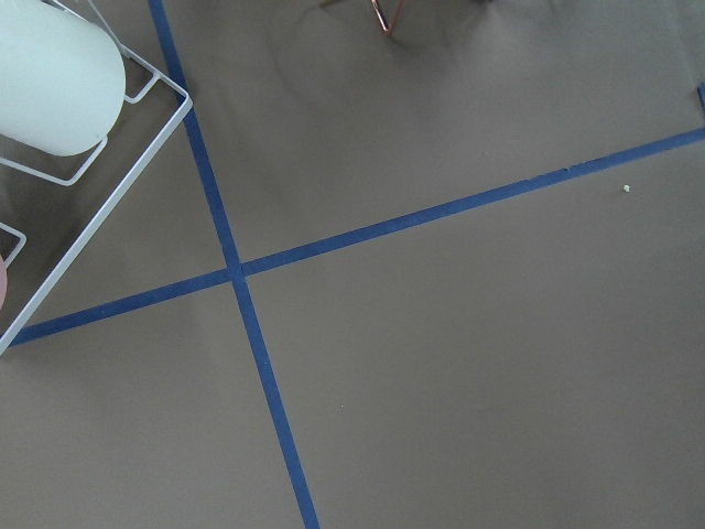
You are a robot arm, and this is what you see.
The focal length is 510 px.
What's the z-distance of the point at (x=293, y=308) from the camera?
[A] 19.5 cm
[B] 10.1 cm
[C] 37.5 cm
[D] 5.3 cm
C
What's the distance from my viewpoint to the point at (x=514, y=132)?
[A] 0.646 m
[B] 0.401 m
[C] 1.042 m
B
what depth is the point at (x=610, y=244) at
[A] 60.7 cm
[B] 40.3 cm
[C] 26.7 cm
B
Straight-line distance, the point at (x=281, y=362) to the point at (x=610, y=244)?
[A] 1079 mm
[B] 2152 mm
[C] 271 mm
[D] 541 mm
C
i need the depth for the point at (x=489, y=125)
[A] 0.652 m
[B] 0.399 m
B
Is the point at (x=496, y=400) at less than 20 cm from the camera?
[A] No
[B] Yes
A
